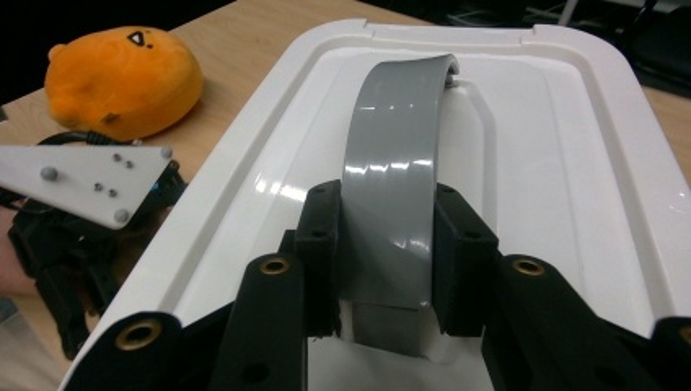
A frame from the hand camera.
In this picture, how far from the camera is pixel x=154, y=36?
357 millimetres
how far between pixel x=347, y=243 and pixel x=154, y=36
371 millimetres
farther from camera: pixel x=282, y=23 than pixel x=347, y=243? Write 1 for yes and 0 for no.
1
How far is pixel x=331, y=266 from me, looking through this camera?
74 millimetres
